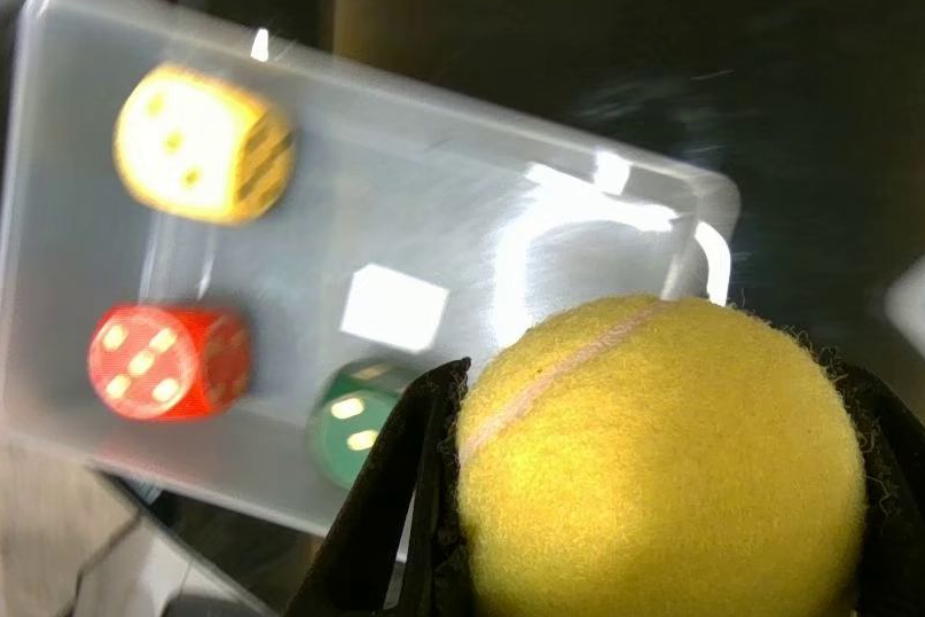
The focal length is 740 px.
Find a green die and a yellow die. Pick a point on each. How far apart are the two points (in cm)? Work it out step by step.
Green die: pixel (369, 382), depth ~ 32.2 cm
Yellow die: pixel (201, 141), depth ~ 29.3 cm
Gap in the image plane ~ 11.3 cm
Depth gap = 32.2 - 29.3 = 2.9 cm
Total distance = sqrt(gap in the image plane**2 + depth gap**2) = sqrt(11.3**2 + 2.9**2) = 11.7 cm
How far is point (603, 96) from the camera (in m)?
0.330
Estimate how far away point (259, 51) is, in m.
0.264
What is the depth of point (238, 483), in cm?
31.4
